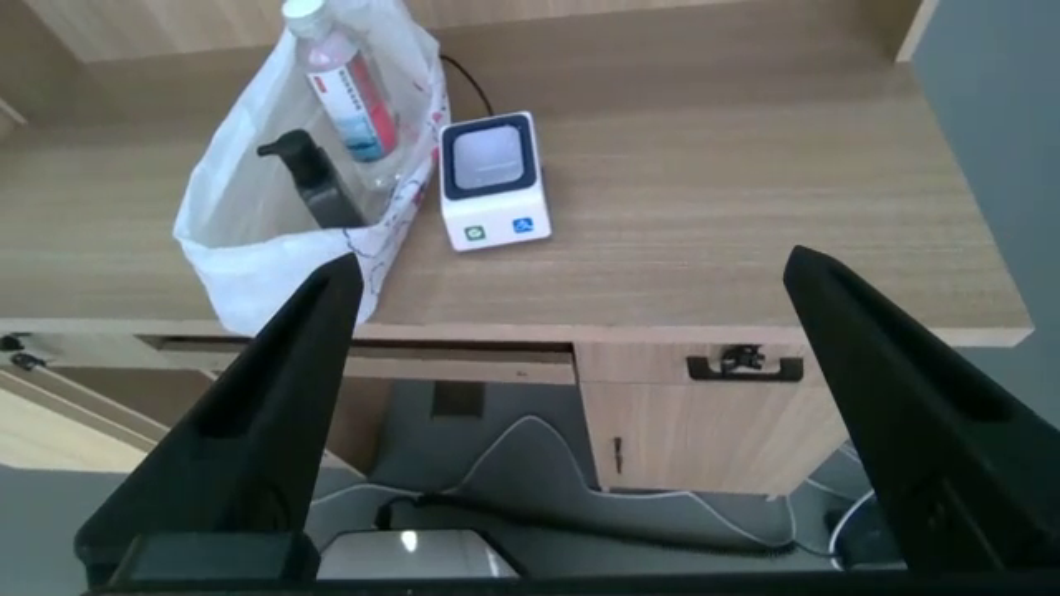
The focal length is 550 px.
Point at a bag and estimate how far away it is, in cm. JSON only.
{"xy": [237, 192], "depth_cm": 45.7}
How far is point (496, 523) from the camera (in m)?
1.064
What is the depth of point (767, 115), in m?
0.582
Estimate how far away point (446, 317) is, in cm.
49.2
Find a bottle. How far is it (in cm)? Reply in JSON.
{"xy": [322, 189], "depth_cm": 46.8}
